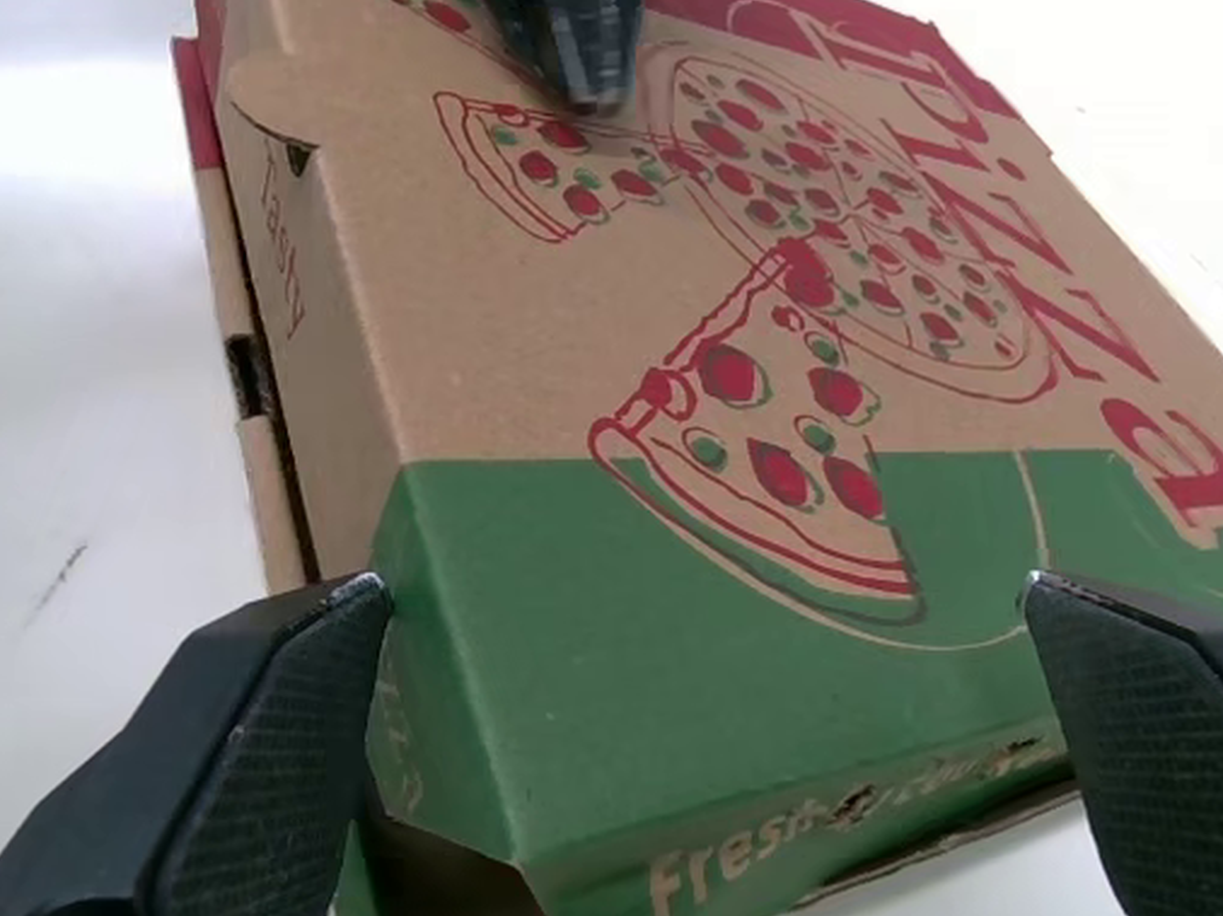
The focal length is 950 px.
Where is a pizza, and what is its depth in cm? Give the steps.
Position in the image: (740, 436)
Edge pixels: (686, 336), (898, 548)
Size in the image = sqrt((898 - 686)^2 + (548 - 336)^2) = 300 px
Physical size ≈ 4.3 cm
Depth = focal length * physical size / size in the image = 950 * 4.3 / 300 = 13.6 cm
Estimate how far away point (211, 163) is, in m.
0.194
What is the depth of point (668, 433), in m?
0.124
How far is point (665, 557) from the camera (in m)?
0.111
